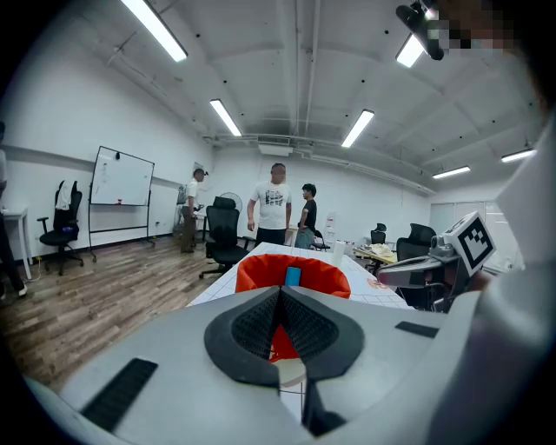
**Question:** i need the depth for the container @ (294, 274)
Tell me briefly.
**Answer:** It's 0.27 meters away.

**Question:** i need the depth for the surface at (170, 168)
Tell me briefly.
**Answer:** It's 2.54 meters away.

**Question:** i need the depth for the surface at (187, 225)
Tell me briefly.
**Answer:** It's 2.26 meters away.

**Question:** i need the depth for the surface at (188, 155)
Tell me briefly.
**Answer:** It's 3.01 meters away.

